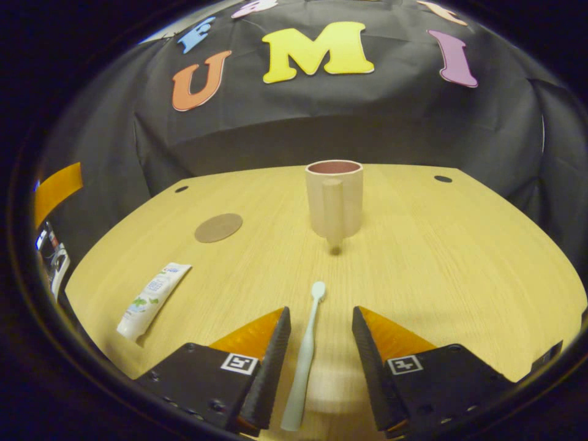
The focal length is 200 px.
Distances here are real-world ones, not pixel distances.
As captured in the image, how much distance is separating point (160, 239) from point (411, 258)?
434mm

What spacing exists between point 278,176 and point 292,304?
445 millimetres

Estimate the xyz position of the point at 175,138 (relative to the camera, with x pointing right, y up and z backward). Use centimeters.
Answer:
(-52.4, 39.1, -65.4)

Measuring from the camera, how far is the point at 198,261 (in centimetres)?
25.4

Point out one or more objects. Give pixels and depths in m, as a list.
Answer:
- toothbrush [306,355]: 0.116 m
- cup [334,199]: 0.195 m
- worktop [451,270]: 0.162 m

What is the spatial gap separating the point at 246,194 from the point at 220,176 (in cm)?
29.4

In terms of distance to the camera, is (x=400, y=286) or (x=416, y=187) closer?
(x=400, y=286)

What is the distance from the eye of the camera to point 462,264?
163 mm

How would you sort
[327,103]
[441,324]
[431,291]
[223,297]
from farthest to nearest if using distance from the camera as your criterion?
[327,103] > [223,297] > [431,291] > [441,324]

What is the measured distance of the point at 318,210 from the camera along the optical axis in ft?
0.794

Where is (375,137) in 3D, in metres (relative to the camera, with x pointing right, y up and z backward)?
(0.247, 0.302, -0.527)

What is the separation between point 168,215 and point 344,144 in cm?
56.7

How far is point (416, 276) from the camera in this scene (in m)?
0.170

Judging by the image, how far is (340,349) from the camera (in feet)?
0.399

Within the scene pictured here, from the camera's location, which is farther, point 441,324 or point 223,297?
point 223,297

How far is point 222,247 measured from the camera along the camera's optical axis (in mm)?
276

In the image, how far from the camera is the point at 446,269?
0.543 ft

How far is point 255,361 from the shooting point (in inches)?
2.64
